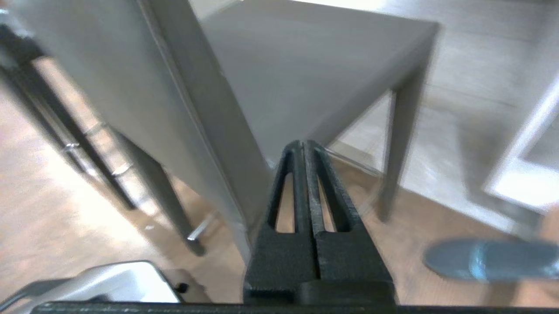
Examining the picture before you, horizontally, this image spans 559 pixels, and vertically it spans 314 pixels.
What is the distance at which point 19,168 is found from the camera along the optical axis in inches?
47.34

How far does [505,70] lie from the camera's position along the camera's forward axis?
1.185 m

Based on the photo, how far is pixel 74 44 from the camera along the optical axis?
22.5cm

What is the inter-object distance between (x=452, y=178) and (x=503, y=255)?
0.342 m

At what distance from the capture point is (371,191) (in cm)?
86.6

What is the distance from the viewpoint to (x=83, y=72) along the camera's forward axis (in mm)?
271

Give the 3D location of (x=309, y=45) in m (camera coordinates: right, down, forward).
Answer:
(0.037, -0.158, 0.381)

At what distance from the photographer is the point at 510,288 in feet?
2.096

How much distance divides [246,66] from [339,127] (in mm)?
150

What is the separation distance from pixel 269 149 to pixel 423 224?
675 mm

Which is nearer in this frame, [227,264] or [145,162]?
[145,162]

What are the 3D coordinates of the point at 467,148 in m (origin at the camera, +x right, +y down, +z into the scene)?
(0.617, -0.042, 0.929)

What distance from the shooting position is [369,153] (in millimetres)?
968

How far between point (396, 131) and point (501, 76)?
964 millimetres

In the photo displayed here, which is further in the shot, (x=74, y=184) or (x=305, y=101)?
(x=74, y=184)

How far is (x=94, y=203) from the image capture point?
3.287ft

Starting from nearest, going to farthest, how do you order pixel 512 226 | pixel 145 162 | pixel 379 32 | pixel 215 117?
pixel 215 117
pixel 379 32
pixel 145 162
pixel 512 226

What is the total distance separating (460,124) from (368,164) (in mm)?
388

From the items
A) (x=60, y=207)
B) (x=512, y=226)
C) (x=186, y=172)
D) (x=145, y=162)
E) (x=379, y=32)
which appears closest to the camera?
(x=186, y=172)

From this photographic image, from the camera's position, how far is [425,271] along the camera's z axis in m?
0.690

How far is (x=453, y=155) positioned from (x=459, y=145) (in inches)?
2.22

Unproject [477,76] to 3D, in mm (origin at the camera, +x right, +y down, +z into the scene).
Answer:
(833, -365, 1182)

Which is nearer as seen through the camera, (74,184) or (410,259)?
(410,259)
